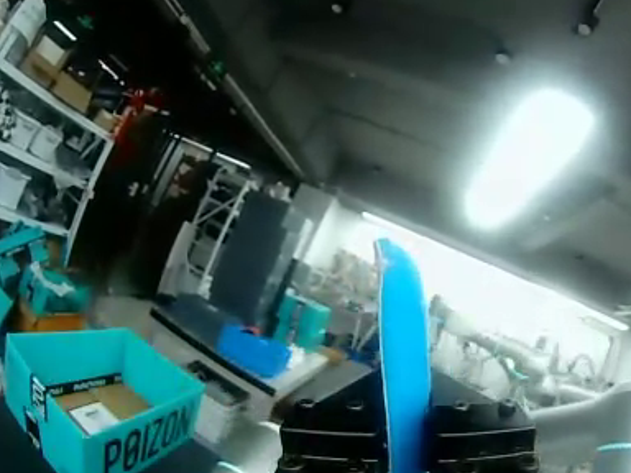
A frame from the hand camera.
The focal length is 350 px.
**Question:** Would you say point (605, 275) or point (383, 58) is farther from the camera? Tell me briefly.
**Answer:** Point (605, 275), it's more distant.

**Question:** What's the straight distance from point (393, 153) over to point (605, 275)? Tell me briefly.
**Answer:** approx 3.88 metres

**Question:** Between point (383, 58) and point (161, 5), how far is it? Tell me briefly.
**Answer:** The distance is about 2.26 metres.

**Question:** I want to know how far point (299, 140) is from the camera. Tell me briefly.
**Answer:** About 5.03 metres.

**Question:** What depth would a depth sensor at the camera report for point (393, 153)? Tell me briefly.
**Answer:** Approximately 4.69 metres.

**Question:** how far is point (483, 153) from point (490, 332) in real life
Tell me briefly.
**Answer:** Somewhere around 2.77 metres.

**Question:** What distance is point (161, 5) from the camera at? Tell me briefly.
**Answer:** Roughly 2.55 metres from the viewpoint.

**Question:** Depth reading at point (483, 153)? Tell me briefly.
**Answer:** Point (483, 153) sits about 3.37 metres away.

